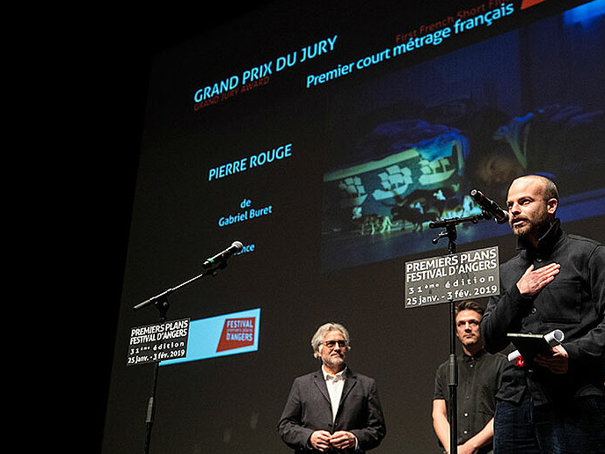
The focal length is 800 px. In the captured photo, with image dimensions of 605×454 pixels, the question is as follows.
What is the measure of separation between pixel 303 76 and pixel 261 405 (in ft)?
7.47

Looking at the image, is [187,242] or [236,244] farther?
[187,242]

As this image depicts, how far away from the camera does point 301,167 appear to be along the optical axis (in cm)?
541

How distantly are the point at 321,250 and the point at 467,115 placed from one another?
123 cm

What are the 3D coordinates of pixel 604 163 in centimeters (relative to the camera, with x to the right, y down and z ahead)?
(153, -32, 411)

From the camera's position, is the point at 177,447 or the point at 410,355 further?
the point at 177,447

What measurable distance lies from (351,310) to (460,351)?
0.92m

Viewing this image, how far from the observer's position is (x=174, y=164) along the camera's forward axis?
623 centimetres

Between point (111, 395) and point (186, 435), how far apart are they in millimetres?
925

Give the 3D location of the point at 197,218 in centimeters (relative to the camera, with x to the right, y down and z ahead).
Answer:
(-77, -6, 588)

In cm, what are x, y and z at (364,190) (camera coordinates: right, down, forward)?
(38, -22, 497)

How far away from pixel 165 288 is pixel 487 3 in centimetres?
295

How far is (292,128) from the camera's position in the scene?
5.56 m

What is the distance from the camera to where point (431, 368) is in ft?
14.6

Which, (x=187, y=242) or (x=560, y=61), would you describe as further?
(x=187, y=242)

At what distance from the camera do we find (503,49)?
466 cm

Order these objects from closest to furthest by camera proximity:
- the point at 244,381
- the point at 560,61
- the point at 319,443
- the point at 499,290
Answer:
the point at 499,290, the point at 319,443, the point at 560,61, the point at 244,381

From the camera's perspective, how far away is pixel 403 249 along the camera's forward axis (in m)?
4.67

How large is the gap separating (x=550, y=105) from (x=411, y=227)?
1007mm

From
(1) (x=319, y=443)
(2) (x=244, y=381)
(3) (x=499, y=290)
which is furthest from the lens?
(2) (x=244, y=381)

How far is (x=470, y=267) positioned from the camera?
2540mm

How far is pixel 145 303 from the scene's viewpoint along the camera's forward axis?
380 centimetres

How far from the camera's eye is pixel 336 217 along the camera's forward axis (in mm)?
5080
